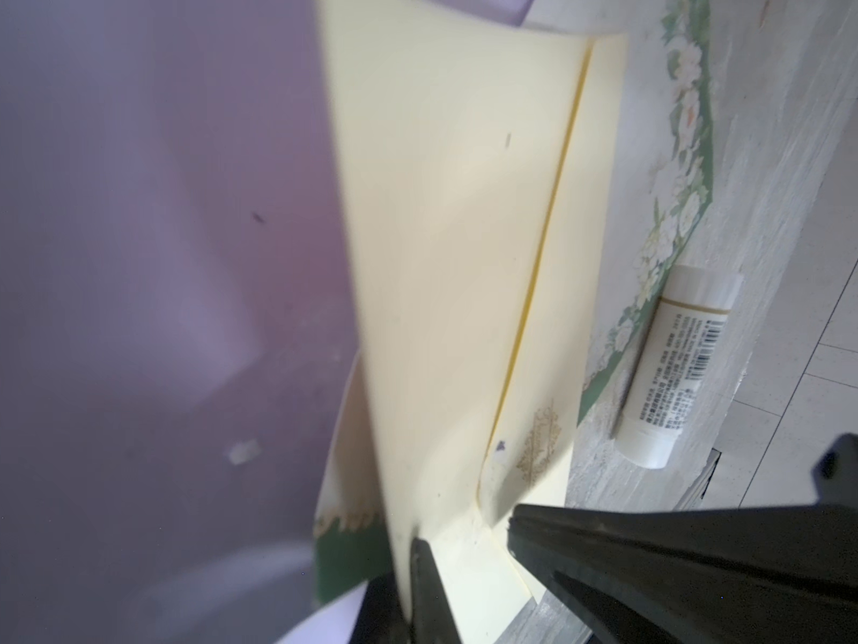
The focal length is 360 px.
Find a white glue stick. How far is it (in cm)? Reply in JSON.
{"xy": [697, 298], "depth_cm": 16.1}
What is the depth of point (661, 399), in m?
0.177
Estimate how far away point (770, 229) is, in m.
0.276
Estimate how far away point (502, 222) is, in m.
0.083
